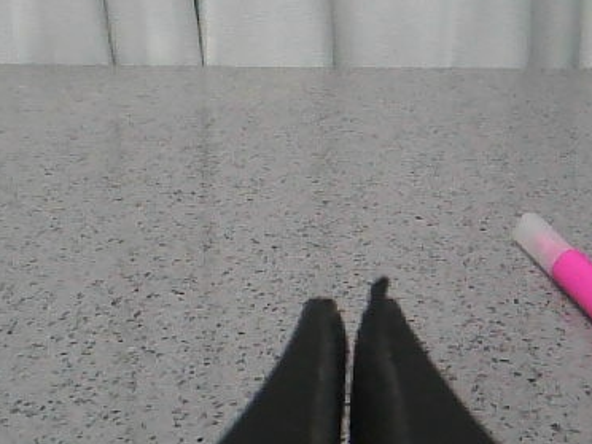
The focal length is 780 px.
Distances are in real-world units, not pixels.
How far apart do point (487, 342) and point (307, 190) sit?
0.490ft

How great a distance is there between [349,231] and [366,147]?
0.349ft

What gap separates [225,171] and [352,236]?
104 mm

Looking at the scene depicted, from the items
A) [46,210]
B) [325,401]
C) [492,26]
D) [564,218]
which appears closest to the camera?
[325,401]

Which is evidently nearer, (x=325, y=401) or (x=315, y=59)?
(x=325, y=401)

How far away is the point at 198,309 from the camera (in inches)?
12.42

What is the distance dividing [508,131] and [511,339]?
21.9cm

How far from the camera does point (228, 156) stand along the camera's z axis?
0.455 metres

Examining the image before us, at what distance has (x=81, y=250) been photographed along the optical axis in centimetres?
36.3

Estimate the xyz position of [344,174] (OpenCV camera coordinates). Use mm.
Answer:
(26, -26, 426)

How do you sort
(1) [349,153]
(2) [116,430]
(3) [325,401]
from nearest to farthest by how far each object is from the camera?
(3) [325,401] < (2) [116,430] < (1) [349,153]

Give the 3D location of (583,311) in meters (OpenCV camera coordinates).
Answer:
(0.111, 0.034, 0.303)

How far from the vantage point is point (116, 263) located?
1.152ft

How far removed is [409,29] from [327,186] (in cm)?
25.3

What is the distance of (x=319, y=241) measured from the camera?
361 millimetres

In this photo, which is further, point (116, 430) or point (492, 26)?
point (492, 26)

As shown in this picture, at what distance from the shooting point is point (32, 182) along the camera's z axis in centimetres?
43.3

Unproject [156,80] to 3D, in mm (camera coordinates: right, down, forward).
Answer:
(-105, -107, 594)

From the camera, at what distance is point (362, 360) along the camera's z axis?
0.321 ft

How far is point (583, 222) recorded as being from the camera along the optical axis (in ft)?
1.207

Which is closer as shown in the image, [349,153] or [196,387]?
[196,387]

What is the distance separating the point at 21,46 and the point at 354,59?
264mm

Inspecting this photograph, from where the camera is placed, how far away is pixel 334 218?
14.92 inches
